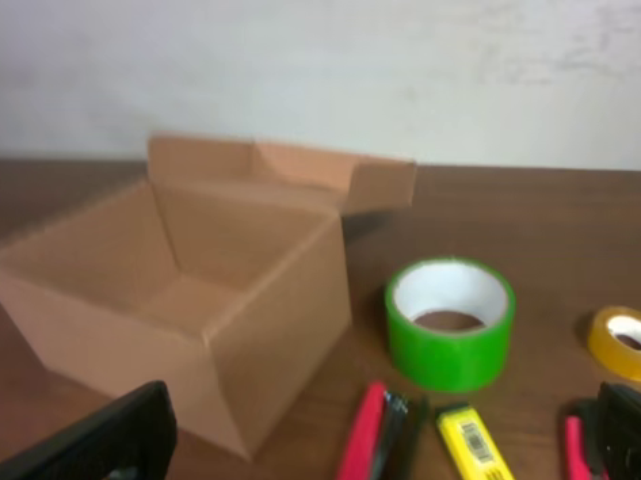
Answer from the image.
Would cropping away the right half of this picture keep the green-edged tape roll at [453, 361] in view?
a) no
b) yes
Answer:
a)
Is the yellow pen at [480, 463] neither left of the centre nor in the exact middle of the photo?
a) yes
b) no
Answer:
a)
To carry something from the yellow tape roll at [630, 341] over to the yellow pen at [480, 463], which direction in the camera image does the arm travel, left or right?
a) right
b) left
Answer:
b)
Suppose a haze effect is added that grows stronger toward the top of the picture; which of the yellow pen at [480, 463] or the green-edged tape roll at [453, 361] looks hazier?
a) the yellow pen
b) the green-edged tape roll
Answer:
b)
From the camera's view, does putting your hand on the right side of the yellow tape roll at [630, 341] and pushing move the yellow tape roll at [630, 341] toward the green-edged tape roll at [453, 361]?
a) no
b) yes
Answer:
b)
